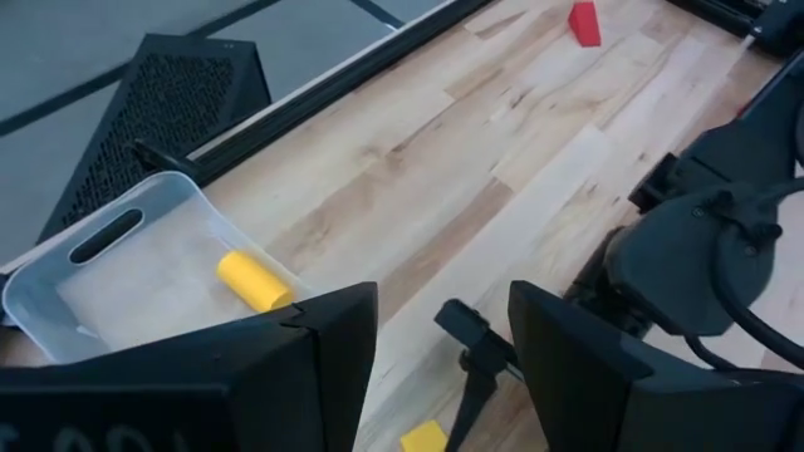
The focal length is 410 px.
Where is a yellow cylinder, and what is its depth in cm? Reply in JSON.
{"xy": [249, 280], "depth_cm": 33.3}
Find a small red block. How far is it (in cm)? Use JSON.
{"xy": [584, 25], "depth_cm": 57.1}
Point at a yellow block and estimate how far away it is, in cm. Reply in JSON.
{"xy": [431, 433], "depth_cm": 31.6}
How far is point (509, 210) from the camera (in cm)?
42.4
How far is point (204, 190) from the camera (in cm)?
40.8
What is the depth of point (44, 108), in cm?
151.6
